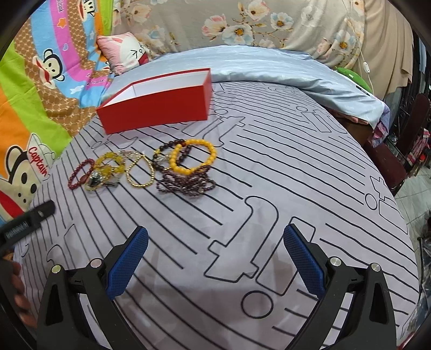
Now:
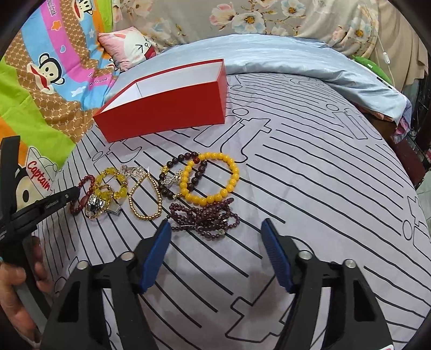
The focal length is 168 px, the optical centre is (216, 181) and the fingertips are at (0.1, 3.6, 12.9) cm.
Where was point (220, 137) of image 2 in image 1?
[203, 129]
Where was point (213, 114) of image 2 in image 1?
[198, 112]
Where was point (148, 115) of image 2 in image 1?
[144, 110]
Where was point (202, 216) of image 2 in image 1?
[186, 182]
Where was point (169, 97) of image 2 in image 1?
[161, 97]
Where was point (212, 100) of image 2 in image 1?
[198, 101]
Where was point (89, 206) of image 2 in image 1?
[91, 179]
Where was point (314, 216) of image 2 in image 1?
[277, 183]
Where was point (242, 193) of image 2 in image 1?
[218, 167]
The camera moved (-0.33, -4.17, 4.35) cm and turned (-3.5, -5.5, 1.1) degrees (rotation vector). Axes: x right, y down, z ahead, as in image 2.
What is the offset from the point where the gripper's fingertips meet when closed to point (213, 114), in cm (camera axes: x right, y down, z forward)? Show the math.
In image 1: (198, 112)
Lens distortion: too large to triangulate
Depth ≈ 22.1 cm
Right of the camera ≈ -0.4 cm
Down from the camera ≈ -9.3 cm
Offset = (right, down, depth) − fingertips = (-0.4, -9.3, 22.1) − (0.1, 3.6, 12.9) = (-0.5, -12.9, 9.2) cm
Between the fingers? no
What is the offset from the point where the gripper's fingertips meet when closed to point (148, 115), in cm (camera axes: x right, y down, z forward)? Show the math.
In image 1: (144, 110)
Lens distortion: too large to triangulate
Depth ≈ 22.2 cm
Right of the camera ≈ -10.2 cm
Down from the camera ≈ -9.9 cm
Offset = (right, down, depth) − fingertips = (-10.2, -9.9, 22.2) − (0.1, 3.6, 12.9) = (-10.3, -13.5, 9.3) cm
Between the fingers? no
